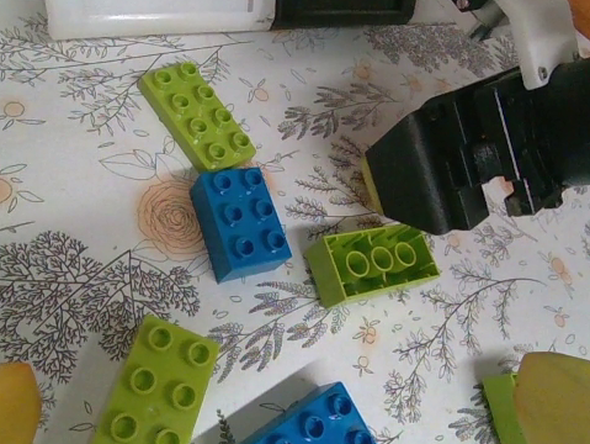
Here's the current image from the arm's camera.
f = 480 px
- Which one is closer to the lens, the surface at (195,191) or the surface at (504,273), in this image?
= surface at (195,191)
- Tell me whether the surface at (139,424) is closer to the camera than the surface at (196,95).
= Yep.
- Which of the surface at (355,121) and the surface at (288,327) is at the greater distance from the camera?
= surface at (355,121)
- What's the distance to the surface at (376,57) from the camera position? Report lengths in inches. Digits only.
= 13.8
